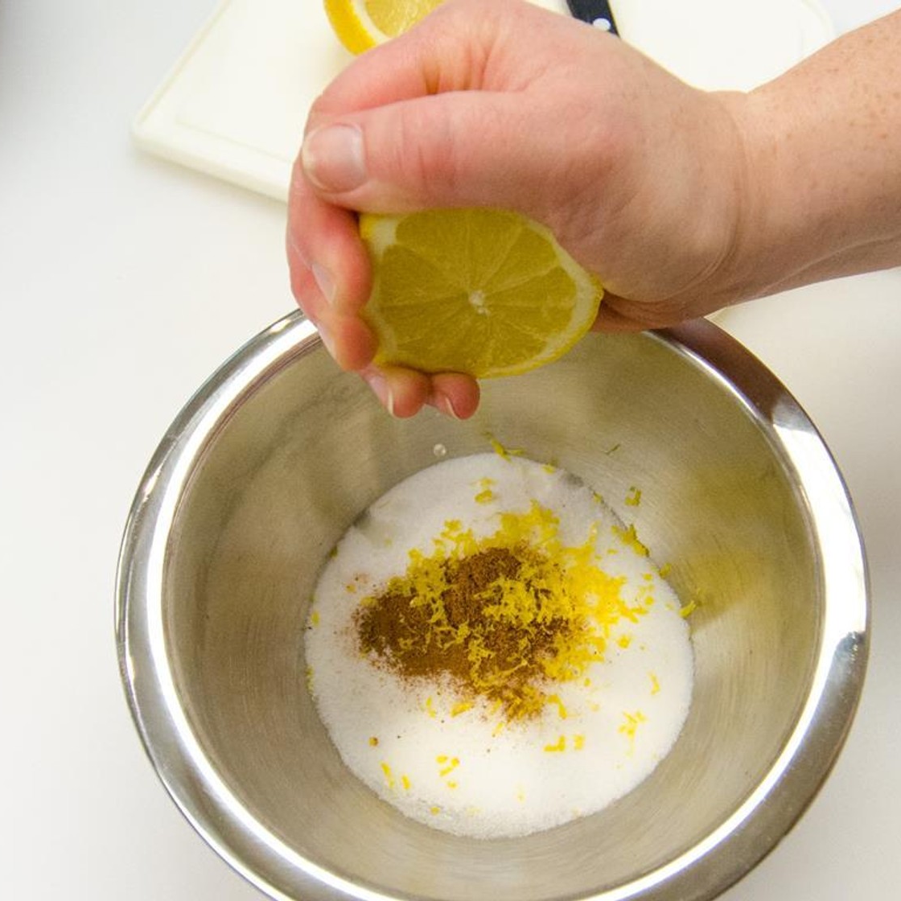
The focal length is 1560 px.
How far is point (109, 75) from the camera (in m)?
0.570
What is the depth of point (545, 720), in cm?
47.5
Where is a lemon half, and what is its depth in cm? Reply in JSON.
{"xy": [474, 293], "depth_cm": 41.8}
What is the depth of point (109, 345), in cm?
52.8
